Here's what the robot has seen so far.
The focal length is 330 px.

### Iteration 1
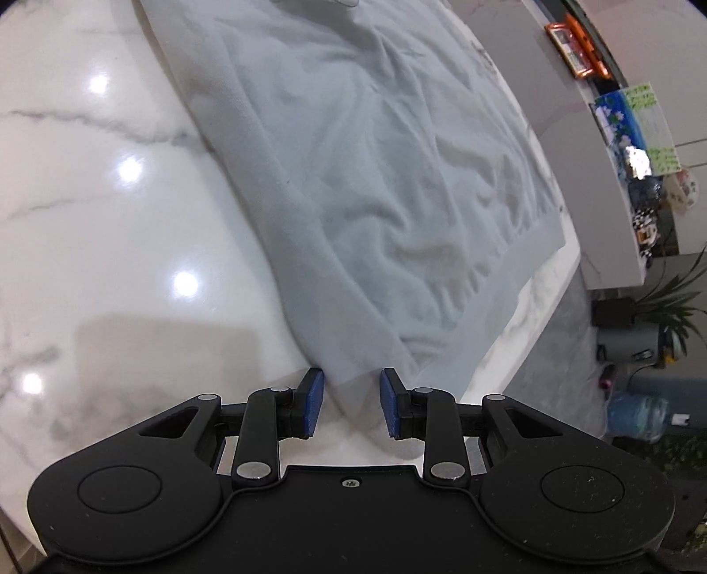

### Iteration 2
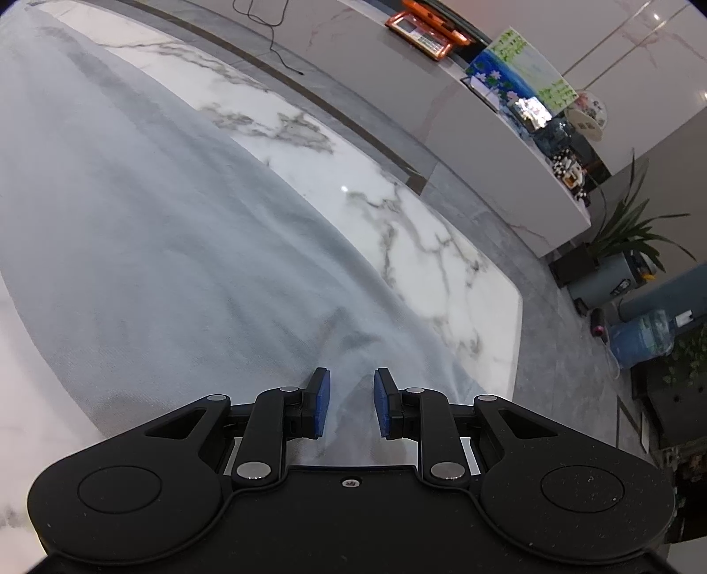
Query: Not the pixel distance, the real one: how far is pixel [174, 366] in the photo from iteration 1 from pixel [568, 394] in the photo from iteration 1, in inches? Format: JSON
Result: {"estimate_in": 57.1}
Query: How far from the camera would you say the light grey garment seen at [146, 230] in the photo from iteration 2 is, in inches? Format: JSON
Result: {"estimate_in": 5.9}
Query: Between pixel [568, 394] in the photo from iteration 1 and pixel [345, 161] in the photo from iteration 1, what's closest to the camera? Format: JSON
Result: {"estimate": "pixel [345, 161] in the photo from iteration 1"}
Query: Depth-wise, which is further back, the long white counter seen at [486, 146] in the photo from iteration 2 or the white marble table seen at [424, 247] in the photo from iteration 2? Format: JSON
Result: {"estimate": "long white counter"}
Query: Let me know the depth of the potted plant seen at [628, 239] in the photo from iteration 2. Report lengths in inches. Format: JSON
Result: {"estimate_in": 40.5}
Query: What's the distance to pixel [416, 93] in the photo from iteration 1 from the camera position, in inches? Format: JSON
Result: {"estimate_in": 6.8}
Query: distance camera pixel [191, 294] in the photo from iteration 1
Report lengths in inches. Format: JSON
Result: {"estimate_in": 5.2}
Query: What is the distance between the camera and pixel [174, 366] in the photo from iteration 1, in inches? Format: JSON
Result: {"estimate_in": 4.9}
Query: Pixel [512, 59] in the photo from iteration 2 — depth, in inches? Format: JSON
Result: {"estimate_in": 35.5}
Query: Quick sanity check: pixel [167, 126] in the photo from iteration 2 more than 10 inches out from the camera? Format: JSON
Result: {"estimate": false}
